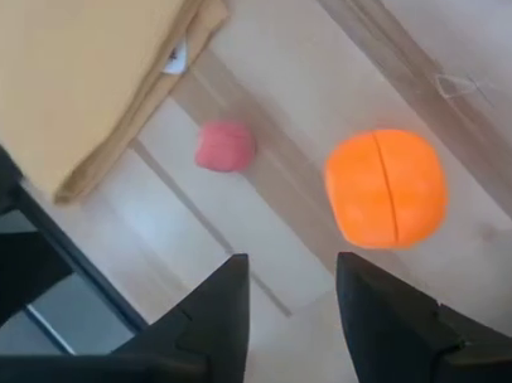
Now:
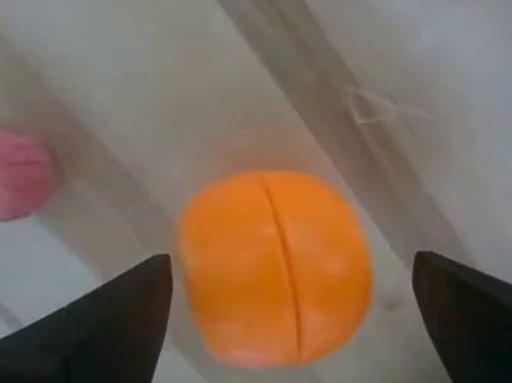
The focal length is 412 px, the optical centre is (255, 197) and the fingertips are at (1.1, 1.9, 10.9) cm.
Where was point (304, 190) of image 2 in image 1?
[399, 136]
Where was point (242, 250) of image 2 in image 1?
[360, 176]
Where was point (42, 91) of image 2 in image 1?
[249, 99]
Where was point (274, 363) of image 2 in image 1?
[381, 244]
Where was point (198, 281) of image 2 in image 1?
[336, 196]
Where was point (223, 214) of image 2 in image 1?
[349, 152]
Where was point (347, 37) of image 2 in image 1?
[431, 41]
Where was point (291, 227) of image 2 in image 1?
[389, 160]
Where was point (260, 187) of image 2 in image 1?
[372, 138]
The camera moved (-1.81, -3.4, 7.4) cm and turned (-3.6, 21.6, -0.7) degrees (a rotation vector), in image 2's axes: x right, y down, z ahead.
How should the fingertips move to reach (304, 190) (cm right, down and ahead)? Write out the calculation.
In image 1: (399, 136)
Lens distortion: small
Without the rotation = (399, 136) rotated by (3.6, -21.6, 0.7) degrees = (240, 114)
Parallax in y = 114 − 190 = -76 px
Pixels from centre = 114 − 197 = -83 px
Depth = (focal length × move down − pixels from centre × move ahead) ÷ parallax = (412 × (-3.4) − (-83) × 7.4) ÷ (-76) = (-1400.8 − (-614.2)) ÷ (-76) = -786.6 ÷ (-76) = 10.3 cm
Right of the camera = (x − centre x) × depth ÷ focal length = (304 − 255) × 10.3 ÷ 412 = 1.2 cm
Down from the camera = (y − centre y) × depth ÷ focal length = (190 − 197) × 10.3 ÷ 412 = -0.2 cm
From the fingertips = (right, down, depth) − fingertips = (1.2, -0.2, 10.3) − (1.1, 1.9, 10.9) = (0.1, -2.1, -0.6) cm
Between the fingers? no
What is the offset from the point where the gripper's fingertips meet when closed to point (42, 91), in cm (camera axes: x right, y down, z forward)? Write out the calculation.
In image 1: (249, 99)
Lens distortion: too large to triangulate
Depth by eye ≈ 12.2 cm
Right of the camera = (x − centre x) × depth ÷ focal length = (42 − 255) × 12.2 ÷ 412 = -6.3 cm
Down from the camera = (y − centre y) × depth ÷ focal length = (91 − 197) × 12.2 ÷ 412 = -3.1 cm
From the fingertips = (right, down, depth) − fingertips = (-6.3, -3.1, 12.2) − (1.1, 1.9, 10.9) = (-7.4, -5.0, 1.3) cm
Between the fingers? no
